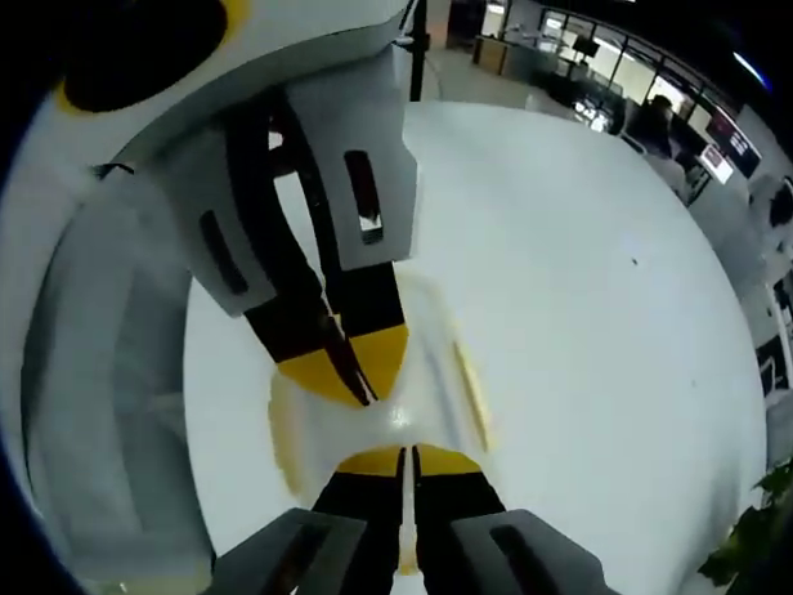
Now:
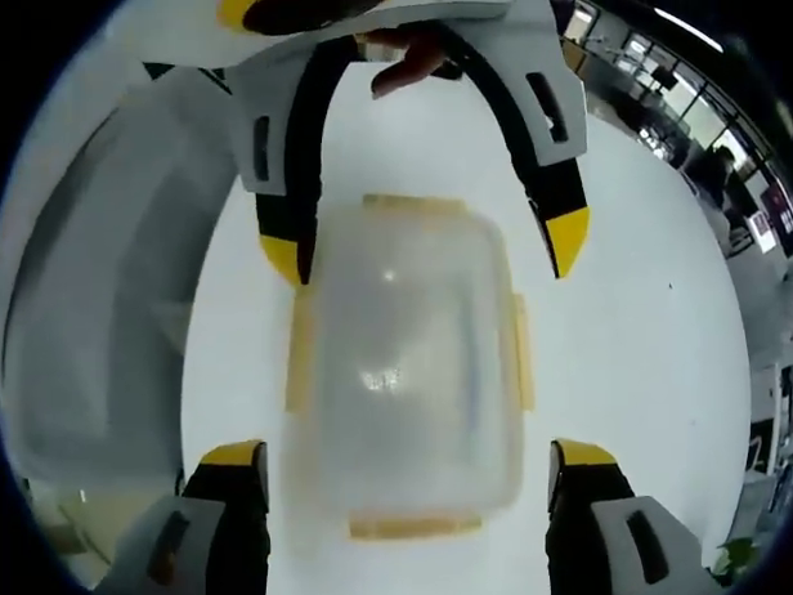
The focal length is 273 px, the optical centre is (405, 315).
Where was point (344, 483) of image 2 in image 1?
hidden
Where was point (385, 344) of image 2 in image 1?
[360, 407]
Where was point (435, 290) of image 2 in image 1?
hidden
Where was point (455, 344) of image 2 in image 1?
[424, 391]
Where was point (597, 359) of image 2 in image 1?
[571, 363]
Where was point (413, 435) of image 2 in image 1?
[406, 481]
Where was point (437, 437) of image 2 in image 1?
hidden
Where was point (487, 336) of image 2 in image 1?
[453, 376]
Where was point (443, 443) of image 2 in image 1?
hidden
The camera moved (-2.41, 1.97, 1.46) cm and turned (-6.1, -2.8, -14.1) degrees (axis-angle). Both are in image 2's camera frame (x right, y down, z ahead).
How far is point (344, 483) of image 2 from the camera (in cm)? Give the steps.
Same point in image 1: hidden, so can't triangulate
Depth by eye ~ 16.2 cm
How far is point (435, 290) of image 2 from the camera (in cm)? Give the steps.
Same point in image 1: hidden, so can't triangulate
Depth by eye ~ 21.5 cm
